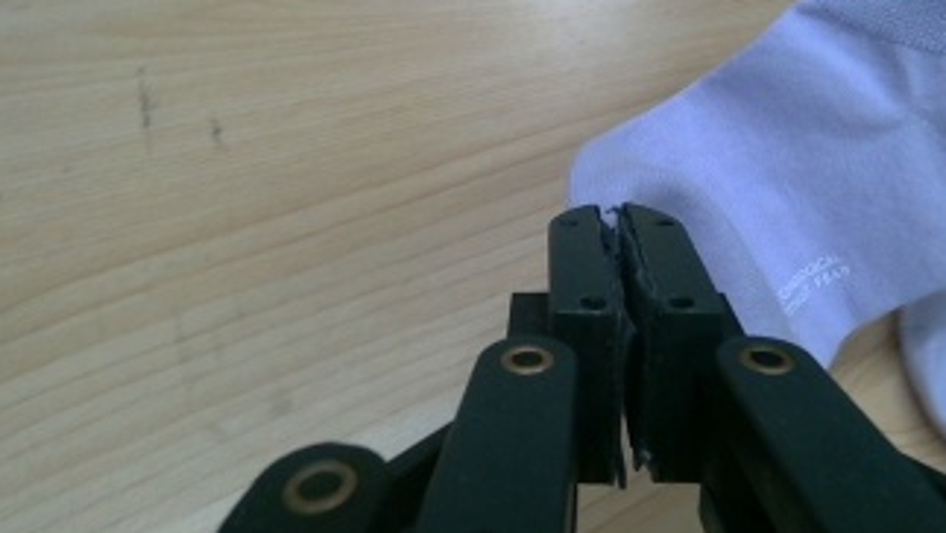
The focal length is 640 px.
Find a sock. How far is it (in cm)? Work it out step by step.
Location: (871, 156)
Edge pixels: (759, 41), (937, 289)
Size in the image = √((937 − 759)² + (289 − 41)²) = 305 px
True size ≈ 7.9 cm
Depth = focal length × true size / size in the image = 640 × 7.9 / 305 = 16.6 cm
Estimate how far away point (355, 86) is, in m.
0.234
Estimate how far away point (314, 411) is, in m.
0.169
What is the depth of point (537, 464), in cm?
5.7
